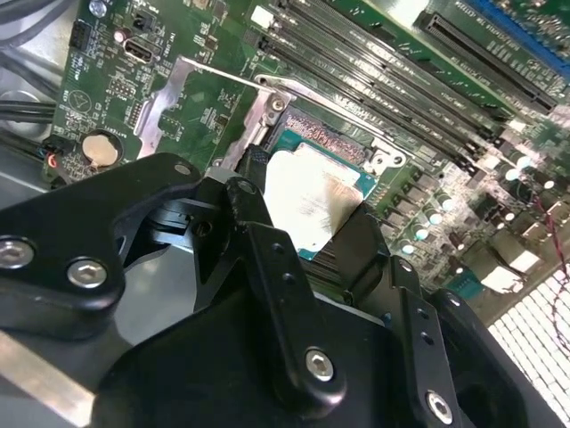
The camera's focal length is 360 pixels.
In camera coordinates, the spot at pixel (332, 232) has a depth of 16 cm.
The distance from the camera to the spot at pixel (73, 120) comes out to 20 cm.
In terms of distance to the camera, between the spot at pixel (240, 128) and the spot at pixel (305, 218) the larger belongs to the spot at pixel (240, 128).
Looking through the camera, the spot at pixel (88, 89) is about 19 cm away.
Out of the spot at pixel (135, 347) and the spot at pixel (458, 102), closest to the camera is the spot at pixel (135, 347).
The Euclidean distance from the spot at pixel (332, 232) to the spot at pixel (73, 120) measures 16 cm.
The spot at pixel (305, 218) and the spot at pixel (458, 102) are 12 cm apart.
